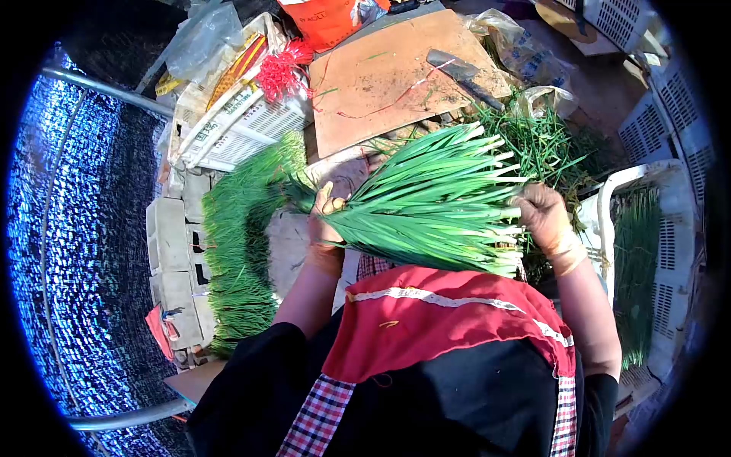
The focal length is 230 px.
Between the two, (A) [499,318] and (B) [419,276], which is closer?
(A) [499,318]

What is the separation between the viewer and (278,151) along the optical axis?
94.6 cm

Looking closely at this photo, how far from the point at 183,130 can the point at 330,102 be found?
789 mm

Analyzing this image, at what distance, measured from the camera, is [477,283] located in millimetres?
199

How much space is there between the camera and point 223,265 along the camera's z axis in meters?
1.059

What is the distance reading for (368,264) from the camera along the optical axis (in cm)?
39.4

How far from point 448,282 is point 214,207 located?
4.200ft

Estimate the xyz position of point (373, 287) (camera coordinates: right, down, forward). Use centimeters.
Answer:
(0.8, 6.3, 22.0)

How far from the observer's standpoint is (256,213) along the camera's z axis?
0.985 metres

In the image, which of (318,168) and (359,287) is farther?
(318,168)

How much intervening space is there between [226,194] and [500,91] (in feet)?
4.062

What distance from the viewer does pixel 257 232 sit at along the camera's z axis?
3.397 feet

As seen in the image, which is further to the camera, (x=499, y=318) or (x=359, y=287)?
(x=359, y=287)

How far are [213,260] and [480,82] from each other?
141.0 centimetres

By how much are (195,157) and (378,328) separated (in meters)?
1.013

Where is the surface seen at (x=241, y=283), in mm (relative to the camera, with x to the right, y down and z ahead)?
(-603, 297, 994)

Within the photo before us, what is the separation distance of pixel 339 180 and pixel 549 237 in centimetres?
76.7

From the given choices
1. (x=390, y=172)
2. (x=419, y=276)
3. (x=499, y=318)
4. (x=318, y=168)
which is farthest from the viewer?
(x=318, y=168)

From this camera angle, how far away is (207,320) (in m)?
0.958

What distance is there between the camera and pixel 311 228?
393 millimetres

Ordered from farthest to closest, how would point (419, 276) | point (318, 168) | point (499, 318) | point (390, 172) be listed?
point (318, 168) → point (390, 172) → point (419, 276) → point (499, 318)

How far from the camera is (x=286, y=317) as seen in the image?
1.094ft

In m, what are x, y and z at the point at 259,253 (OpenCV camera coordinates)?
(-0.488, 0.146, 0.996)
